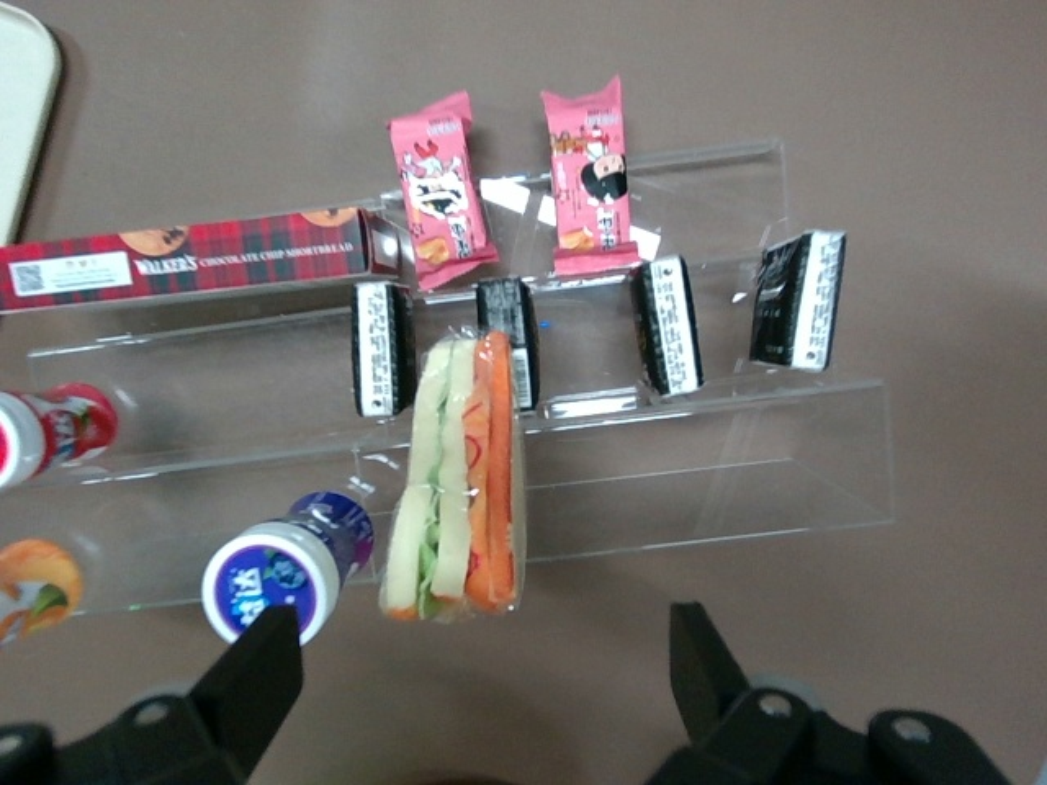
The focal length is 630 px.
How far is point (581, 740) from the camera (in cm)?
51.5
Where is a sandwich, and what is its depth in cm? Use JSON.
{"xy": [460, 481], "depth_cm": 27.7}
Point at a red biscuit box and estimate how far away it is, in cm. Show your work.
Pixel: (180, 262)
Edges: (194, 226), (200, 289)
Size in pixels = √((200 - 194)² + (289 - 226)²) = 63 px
Physical size ≈ 3.8 cm
Distance = focal length · physical size / size in pixels = 630 · 3.8 / 63 = 38.0 cm
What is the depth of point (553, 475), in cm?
49.8
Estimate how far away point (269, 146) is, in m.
0.48
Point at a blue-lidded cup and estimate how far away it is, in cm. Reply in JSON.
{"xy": [270, 576], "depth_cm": 26.8}
